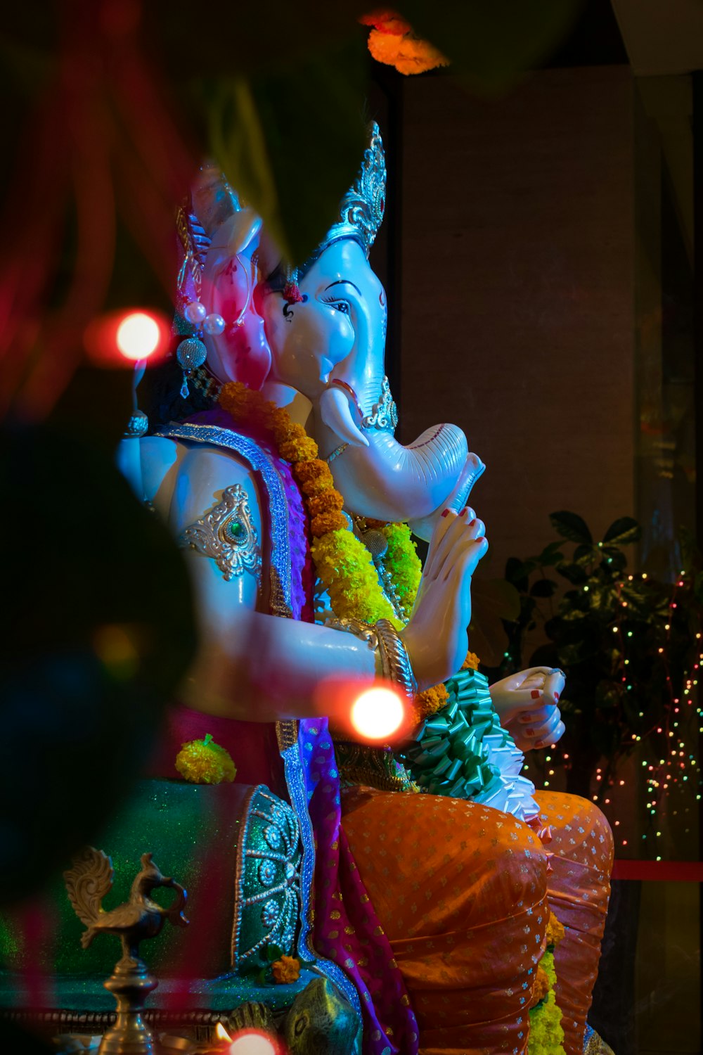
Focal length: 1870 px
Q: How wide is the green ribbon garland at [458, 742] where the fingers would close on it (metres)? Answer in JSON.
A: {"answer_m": 0.10}
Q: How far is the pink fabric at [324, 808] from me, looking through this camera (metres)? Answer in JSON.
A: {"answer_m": 1.82}
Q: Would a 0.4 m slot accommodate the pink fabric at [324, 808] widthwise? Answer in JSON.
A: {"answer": true}
